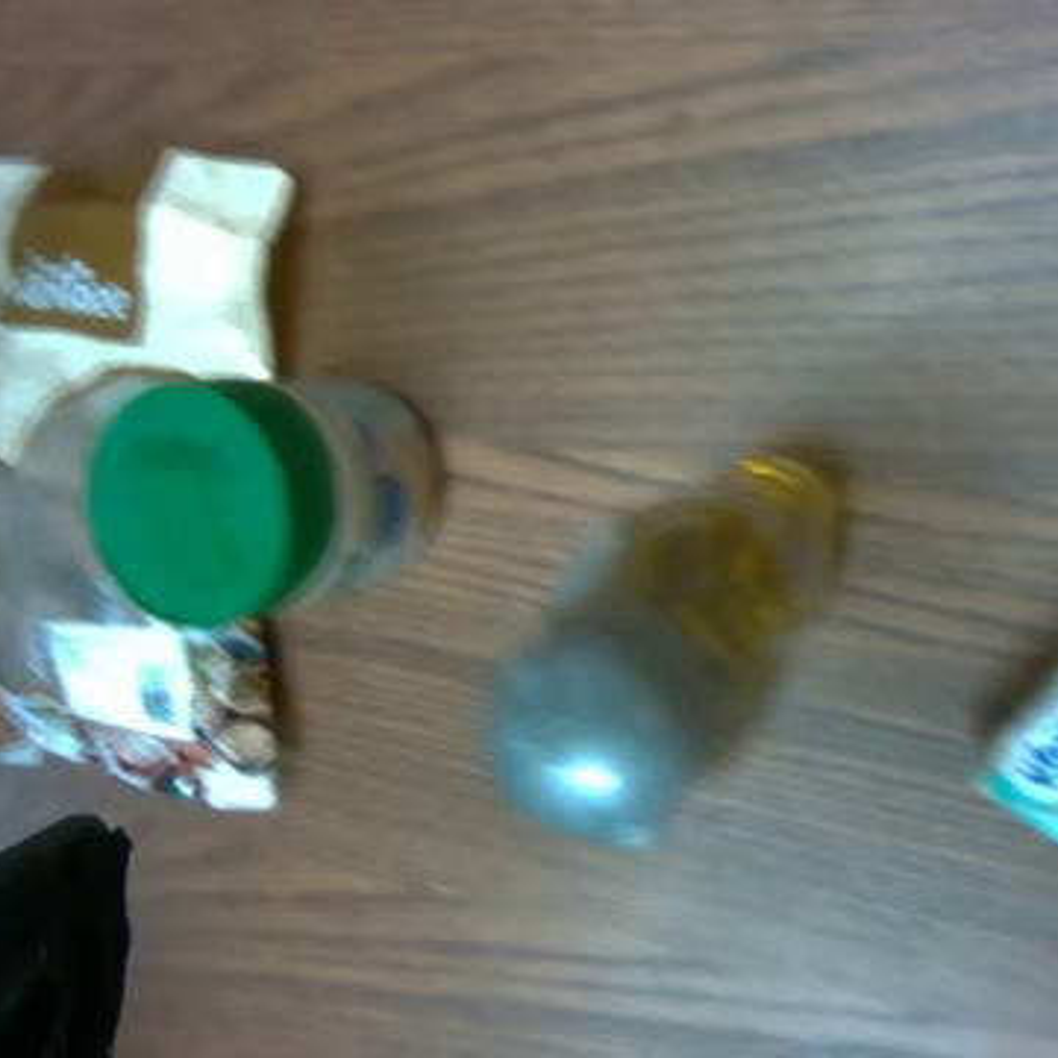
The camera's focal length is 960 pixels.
The bottle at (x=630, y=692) stays put; if you carried the ribbed green lid there, would you move it right or left across the image? Return JSON.
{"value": "right"}

Does the ribbed green lid come in narrower than 100 mm? Return JSON.
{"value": true}

The ribbed green lid won't move. To reach it, does the bottle go up or down in the image? Return JSON.
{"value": "up"}

